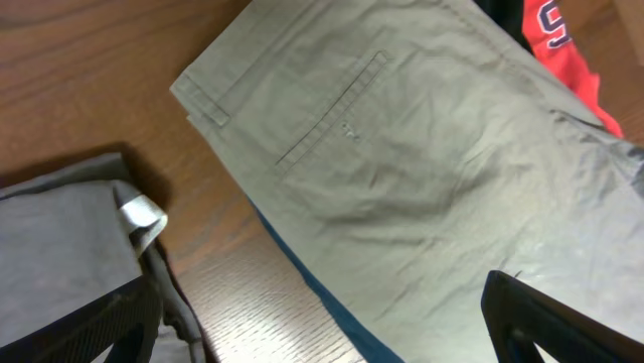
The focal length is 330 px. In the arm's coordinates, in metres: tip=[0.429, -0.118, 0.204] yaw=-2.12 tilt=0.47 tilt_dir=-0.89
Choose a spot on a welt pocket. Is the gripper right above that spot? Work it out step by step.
Welt pocket: at (354, 90)
Where the gripper would land: (283, 224)
Offset right in the picture ≈ 0.059 m
Offset up in the picture ≈ 0.115 m
Picture right, in the arm's axes = (cos(yaw), sin(yaw)) = (cos(-2.12), sin(-2.12)) = (-0.522, -0.853)
Picture up, in the arm's axes = (-sin(yaw), cos(yaw)) = (0.853, -0.522)
Move = offset right × picture right + offset up × picture up = 0.059 × (-0.522, -0.853) + 0.115 × (0.853, -0.522) = (0.067, -0.110) m
Target = tip + move = (0.429, -0.118) + (0.067, -0.110) = (0.496, -0.228) m
Length of the move = √(0.067² + (-0.110)²) = 0.129 m
Lined up (within 0.02 m)? 0.129 ≥ 0.02, so no
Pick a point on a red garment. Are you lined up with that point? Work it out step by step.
Red garment: at (555, 50)
Where the gripper would land: (283, 224)
Offset right in the picture ≈ 0.282 m
Offset up in the picture ≈ 0.176 m
Picture right, in the arm's axes = (cos(yaw), sin(yaw)) = (cos(-2.12), sin(-2.12)) = (-0.522, -0.853)
Picture up, in the arm's axes = (-sin(yaw), cos(yaw)) = (0.853, -0.522)
Move = offset right × picture right + offset up × picture up = 0.282 × (-0.522, -0.853) + 0.176 × (0.853, -0.522) = (0.003, -0.332) m
Target = tip + move = (0.429, -0.118) + (0.003, -0.332) = (0.432, -0.450) m
Length of the move = √(0.003² + (-0.332)²) = 0.332 m
Lined up (within 0.02 m)? 0.332 ≥ 0.02, so no
